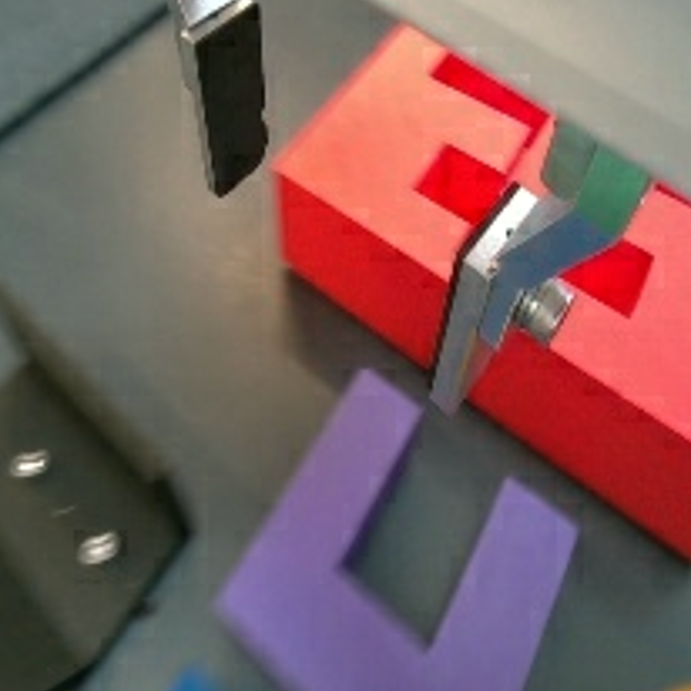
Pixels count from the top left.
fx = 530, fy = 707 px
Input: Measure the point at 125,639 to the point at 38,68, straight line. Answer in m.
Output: 0.319
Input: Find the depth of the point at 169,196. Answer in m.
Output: 0.332
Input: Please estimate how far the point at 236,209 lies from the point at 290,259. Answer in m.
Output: 0.055
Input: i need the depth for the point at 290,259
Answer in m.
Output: 0.297
